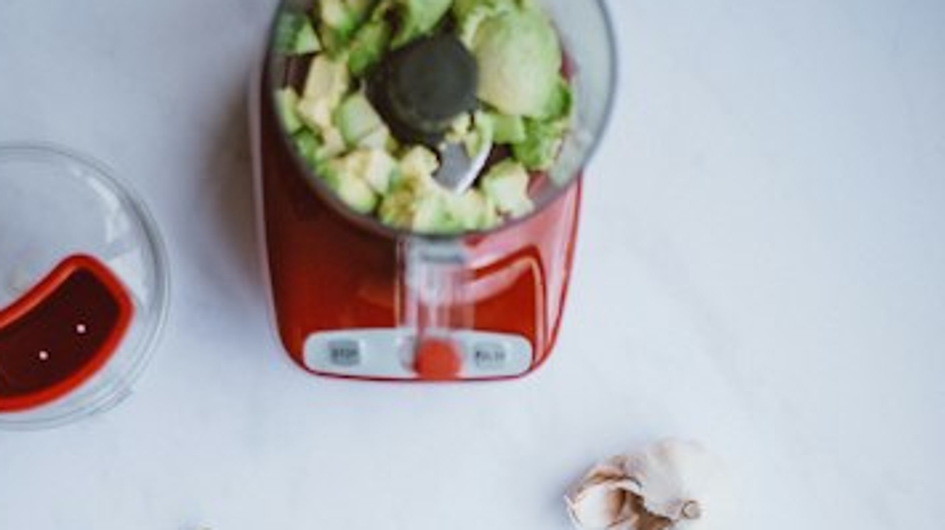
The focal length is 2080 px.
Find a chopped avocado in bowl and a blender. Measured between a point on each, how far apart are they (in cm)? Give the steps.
Chopped avocado in bowl: pixel (427, 91), depth ≈ 93.3 cm
Blender: pixel (403, 267), depth ≈ 100.2 cm
Offset in the image plane ≈ 7.0 cm
Depth offset = 100.2 - 93.3 = 6.9 cm
Straight-line distance = sqrt(offset in the image plane^2 + depth offset^2) = sqrt(7.0^2 + 6.9^2) = 9.8 cm
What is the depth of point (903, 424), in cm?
114.0
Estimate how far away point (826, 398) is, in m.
1.13
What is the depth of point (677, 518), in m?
1.10
